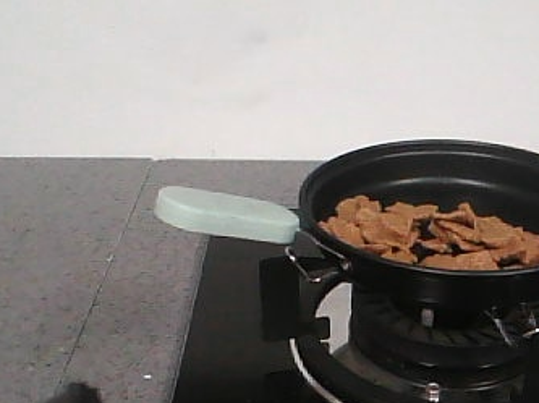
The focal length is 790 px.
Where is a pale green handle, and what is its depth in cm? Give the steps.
Location: (196, 211)
Edges: (156, 203), (298, 227)
Apparent size = sqrt((298 - 156)**2 + (227 - 203)**2) = 144 px
Physical size ~ 6.3 cm
Distance = focal length * physical size / apparent size = 790 * 6.3 / 144 = 34.6 cm
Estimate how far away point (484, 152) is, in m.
0.485
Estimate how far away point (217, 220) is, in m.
0.333
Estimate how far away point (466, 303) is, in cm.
35.8
